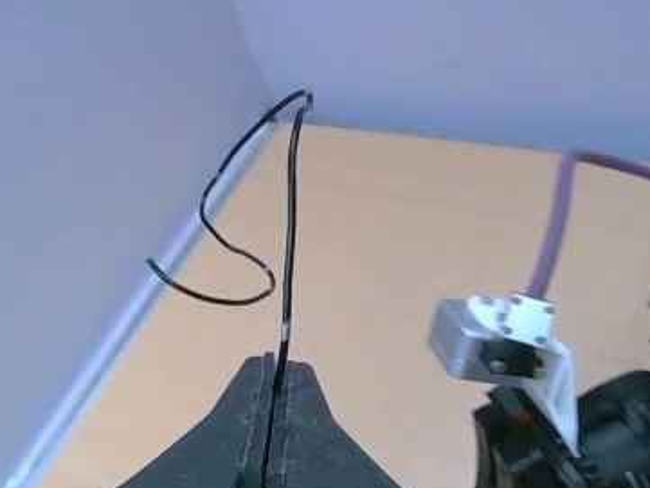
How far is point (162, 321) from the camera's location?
0.754 m

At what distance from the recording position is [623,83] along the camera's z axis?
70.8 centimetres

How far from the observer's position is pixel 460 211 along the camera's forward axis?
75.3 cm

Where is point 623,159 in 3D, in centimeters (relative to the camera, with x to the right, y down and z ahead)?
(31.0, -8.7, 74.5)

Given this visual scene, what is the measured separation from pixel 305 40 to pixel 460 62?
0.186 metres

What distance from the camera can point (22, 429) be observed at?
676mm

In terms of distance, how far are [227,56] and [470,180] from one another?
1.061ft

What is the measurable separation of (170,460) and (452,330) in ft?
0.780

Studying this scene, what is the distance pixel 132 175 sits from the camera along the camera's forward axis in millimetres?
749

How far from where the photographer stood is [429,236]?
2.429 feet

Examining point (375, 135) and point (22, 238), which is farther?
point (375, 135)

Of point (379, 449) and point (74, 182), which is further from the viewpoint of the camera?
point (74, 182)

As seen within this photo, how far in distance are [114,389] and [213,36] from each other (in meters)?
0.412

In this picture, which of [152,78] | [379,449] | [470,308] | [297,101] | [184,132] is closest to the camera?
[470,308]

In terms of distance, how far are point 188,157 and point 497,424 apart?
0.571 m

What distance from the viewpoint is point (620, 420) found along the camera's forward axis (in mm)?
321

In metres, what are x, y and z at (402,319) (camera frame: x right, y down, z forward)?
(0.074, 0.074, 0.679)

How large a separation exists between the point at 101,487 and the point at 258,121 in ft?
1.635

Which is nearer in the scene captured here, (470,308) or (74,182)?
(470,308)

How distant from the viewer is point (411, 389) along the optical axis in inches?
24.63

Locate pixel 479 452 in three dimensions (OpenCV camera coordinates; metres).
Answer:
(0.079, 0.107, 0.356)

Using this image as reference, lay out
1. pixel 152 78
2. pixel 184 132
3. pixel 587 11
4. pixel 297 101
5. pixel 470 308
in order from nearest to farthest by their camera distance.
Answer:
pixel 470 308, pixel 587 11, pixel 152 78, pixel 184 132, pixel 297 101

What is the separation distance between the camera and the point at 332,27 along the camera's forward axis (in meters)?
0.809
